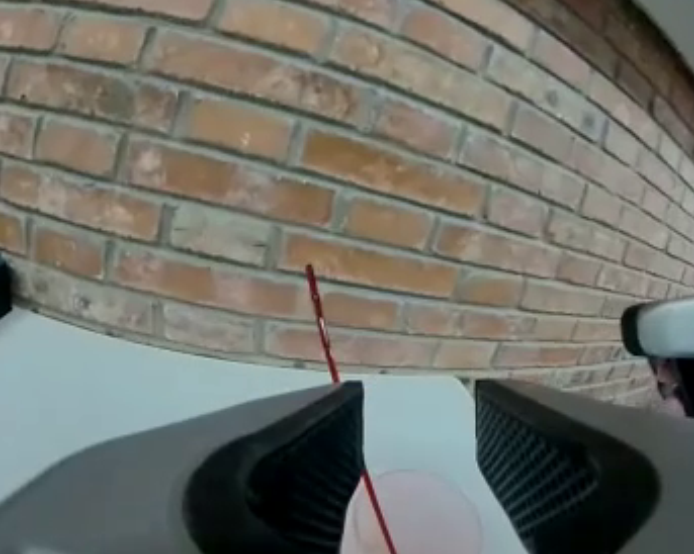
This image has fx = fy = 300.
**How far is the spot at pixel [183, 286] from me, looking through this camera?**
347 mm

**Give me the range from the camera to the spot at pixel [407, 57].**
279 mm

**Find the depth of the spot at pixel [640, 282].**
480 mm

**How far away from the viewer does the spot at pixel [355, 116] sit?**
299 mm

**Q: distance between the spot at pixel [575, 385] and the spot at pixel [640, 282]?**
278 mm

